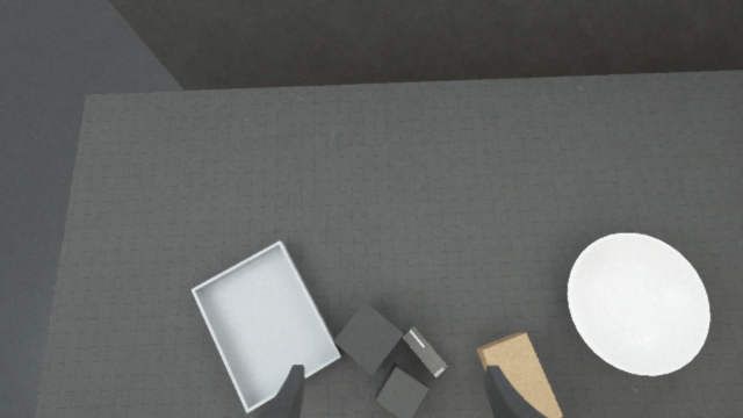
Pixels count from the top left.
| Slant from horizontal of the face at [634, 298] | 0° |
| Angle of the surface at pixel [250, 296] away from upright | 90° |
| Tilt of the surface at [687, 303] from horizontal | 53° |
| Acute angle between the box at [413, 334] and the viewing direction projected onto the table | 38° |
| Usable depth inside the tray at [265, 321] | 0.016 meters |
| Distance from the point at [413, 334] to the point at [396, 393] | 0.067 meters |
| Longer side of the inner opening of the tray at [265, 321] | 0.144 meters |
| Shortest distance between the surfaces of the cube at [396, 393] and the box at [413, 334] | 0.012 meters |
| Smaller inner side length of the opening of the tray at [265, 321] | 0.109 meters |
